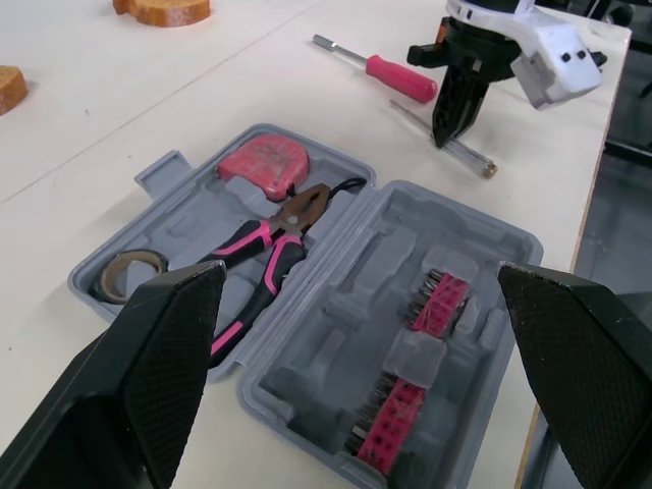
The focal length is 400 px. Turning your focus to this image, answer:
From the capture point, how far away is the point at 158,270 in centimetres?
26.2

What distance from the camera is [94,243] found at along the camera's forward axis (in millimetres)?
278

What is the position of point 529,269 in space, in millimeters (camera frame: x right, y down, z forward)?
(47, 6, 93)

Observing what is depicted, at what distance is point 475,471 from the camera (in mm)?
203

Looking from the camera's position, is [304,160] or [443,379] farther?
[304,160]

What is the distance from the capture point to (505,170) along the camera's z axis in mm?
356

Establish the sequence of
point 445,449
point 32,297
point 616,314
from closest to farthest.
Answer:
point 616,314 → point 445,449 → point 32,297

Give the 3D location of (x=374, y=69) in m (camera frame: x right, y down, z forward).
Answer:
(0.051, -0.188, 0.434)

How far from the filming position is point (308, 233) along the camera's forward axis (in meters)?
0.281

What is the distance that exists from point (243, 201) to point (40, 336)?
151 millimetres

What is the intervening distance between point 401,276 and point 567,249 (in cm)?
13.8

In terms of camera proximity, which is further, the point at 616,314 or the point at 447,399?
the point at 447,399

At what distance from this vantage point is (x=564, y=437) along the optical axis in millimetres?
75

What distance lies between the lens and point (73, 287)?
0.782 feet

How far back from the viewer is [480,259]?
0.279 m

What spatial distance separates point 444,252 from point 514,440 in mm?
118

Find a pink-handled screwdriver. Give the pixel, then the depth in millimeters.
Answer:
[398,76], 419 millimeters

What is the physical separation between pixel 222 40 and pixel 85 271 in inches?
13.58
